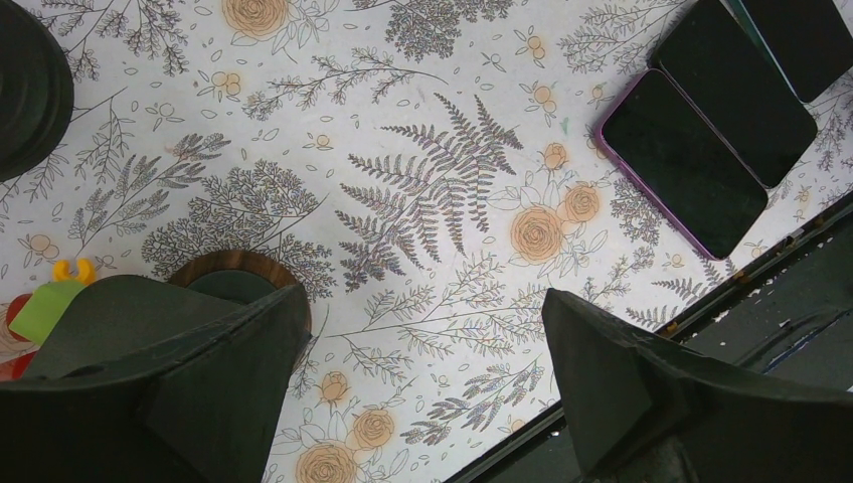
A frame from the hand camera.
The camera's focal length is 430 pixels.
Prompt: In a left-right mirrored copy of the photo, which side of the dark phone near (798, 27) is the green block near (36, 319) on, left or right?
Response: Right

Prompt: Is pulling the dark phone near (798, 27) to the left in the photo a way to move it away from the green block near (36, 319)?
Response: No

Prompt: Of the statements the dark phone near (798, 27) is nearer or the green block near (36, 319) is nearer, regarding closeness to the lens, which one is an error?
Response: The dark phone is nearer

